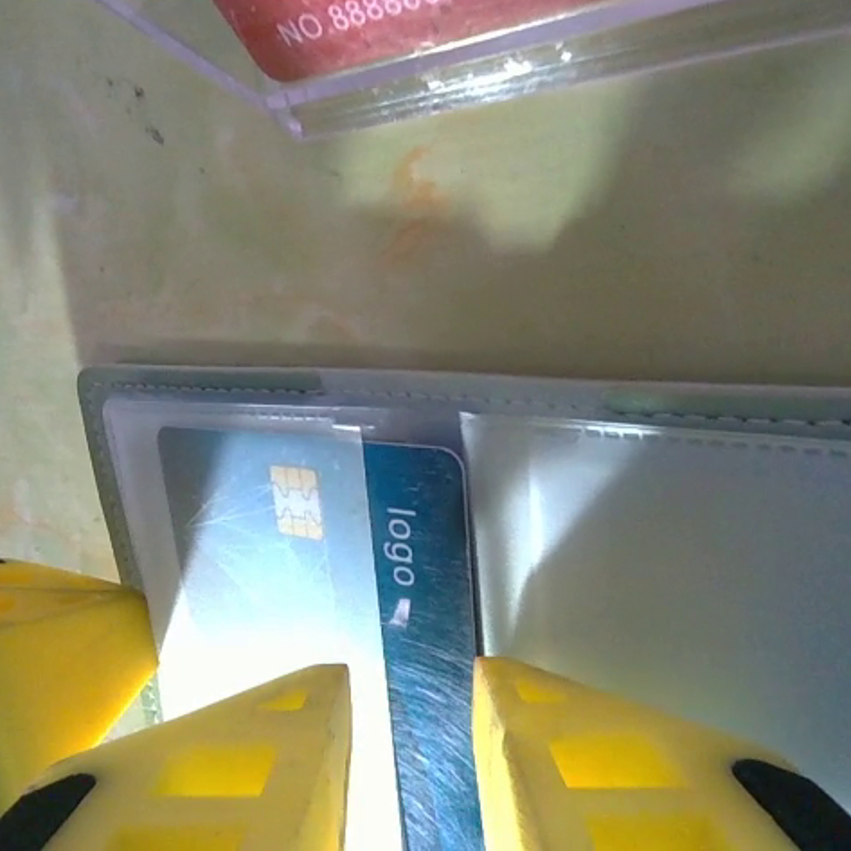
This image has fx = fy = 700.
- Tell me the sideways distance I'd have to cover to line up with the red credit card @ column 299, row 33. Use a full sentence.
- The lateral move that lines the hand up with the red credit card @ column 299, row 33 is 0.5in left.
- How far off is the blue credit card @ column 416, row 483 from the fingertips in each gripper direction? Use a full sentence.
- Using the gripper's own axes, the move from the fingertips to the blue credit card @ column 416, row 483 is 0.0in right, 1.0in up and 0.4in forward.
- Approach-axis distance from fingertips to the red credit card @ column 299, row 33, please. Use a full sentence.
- The red credit card @ column 299, row 33 lies ahead of the gripper tips, along the gripper axis, by 0.7in.
